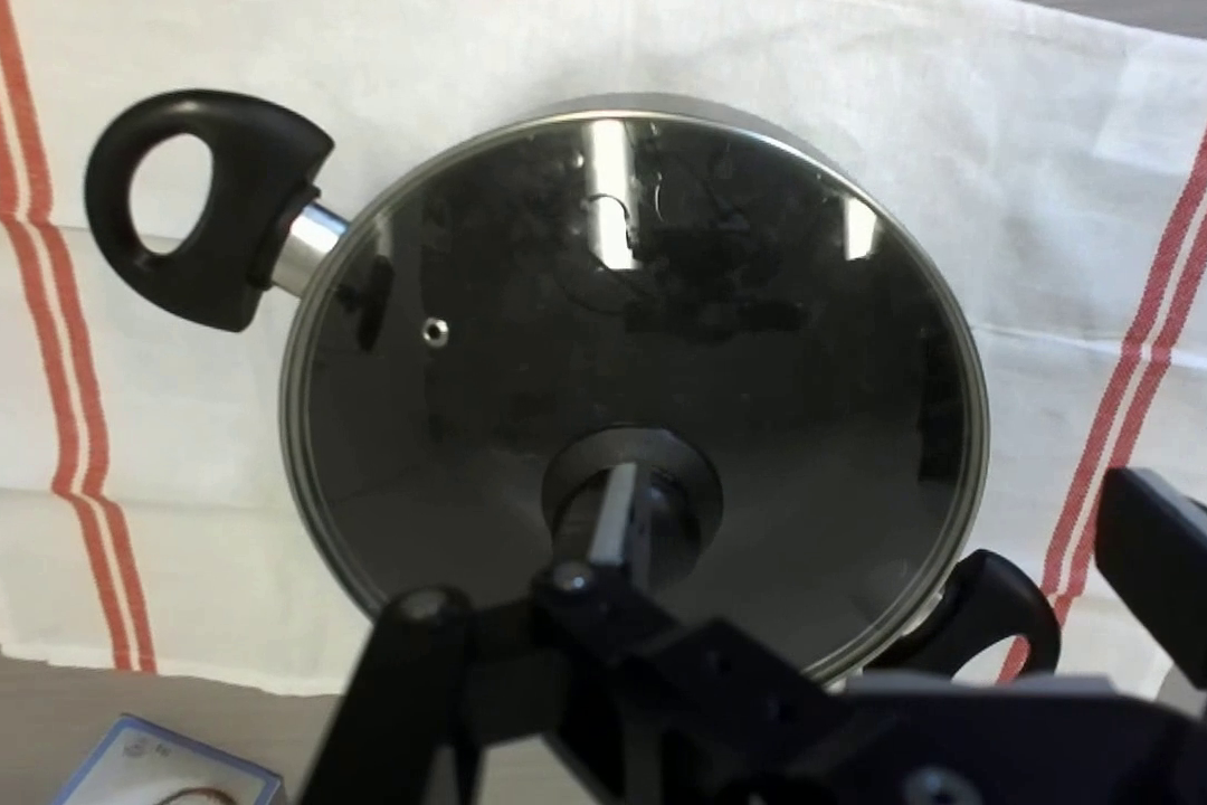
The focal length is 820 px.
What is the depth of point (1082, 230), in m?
0.357
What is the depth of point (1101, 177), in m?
0.346
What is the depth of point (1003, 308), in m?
0.375
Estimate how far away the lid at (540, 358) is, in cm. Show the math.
Actual size ≈ 22.8 cm
Opposite edges: (297, 322), (984, 424)
Apparent size = √((984 − 297)² + (424 − 322)²) = 695 px
Distance = focal length × actual size / apparent size = 820 × 22.8 / 695 = 26.9 cm
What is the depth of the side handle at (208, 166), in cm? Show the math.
Actual size ≈ 7.3 cm
Opposite edges: (141, 294), (245, 96)
Apparent size = √((245 − 141)² + (294 − 96)²) = 224 px
Distance = focal length × actual size / apparent size = 820 × 7.3 / 224 = 26.7 cm
